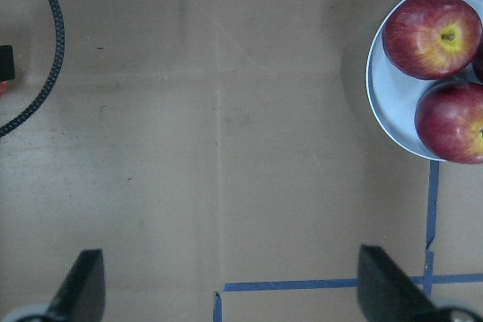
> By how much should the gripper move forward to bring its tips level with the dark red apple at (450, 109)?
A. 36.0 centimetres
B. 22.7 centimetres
B.
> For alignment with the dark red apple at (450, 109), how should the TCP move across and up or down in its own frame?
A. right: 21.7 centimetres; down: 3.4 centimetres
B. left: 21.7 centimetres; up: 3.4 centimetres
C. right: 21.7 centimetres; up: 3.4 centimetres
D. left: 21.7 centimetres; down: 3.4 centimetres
C.
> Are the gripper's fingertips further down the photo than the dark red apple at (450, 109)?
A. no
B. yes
B.
